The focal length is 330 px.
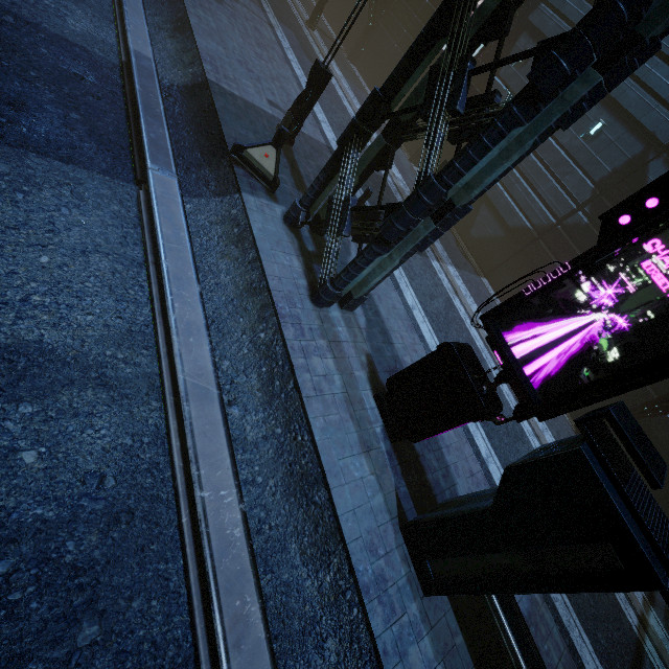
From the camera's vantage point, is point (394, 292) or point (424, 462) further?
point (394, 292)

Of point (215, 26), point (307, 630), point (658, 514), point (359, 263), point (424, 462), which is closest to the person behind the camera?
point (658, 514)

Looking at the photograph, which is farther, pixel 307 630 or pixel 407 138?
pixel 407 138

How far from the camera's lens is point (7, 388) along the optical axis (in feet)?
15.2

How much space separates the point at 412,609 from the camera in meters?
5.46

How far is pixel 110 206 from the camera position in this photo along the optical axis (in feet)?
23.5

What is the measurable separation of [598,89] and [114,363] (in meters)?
8.64

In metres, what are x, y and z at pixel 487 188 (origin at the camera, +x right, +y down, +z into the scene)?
(2.80, -2.67, 6.12)

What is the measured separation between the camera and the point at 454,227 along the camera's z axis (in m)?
19.9

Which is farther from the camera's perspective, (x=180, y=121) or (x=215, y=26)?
(x=215, y=26)

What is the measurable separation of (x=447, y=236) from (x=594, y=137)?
24.2 ft

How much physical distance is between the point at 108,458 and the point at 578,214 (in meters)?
19.4

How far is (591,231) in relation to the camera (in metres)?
15.0

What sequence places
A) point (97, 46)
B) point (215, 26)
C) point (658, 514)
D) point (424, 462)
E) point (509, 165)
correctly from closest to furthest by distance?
point (658, 514)
point (509, 165)
point (424, 462)
point (97, 46)
point (215, 26)

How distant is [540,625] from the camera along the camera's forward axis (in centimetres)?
713

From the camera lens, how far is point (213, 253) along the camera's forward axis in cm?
793

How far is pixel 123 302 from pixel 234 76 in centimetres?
1009

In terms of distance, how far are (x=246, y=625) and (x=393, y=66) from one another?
30.7 meters

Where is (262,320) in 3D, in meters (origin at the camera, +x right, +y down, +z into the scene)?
(-1.53, -0.30, 7.16)

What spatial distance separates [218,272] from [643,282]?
7565mm

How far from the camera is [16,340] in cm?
496

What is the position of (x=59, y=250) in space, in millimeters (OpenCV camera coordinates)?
(-4957, -1514, 6020)

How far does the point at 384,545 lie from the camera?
18.9ft
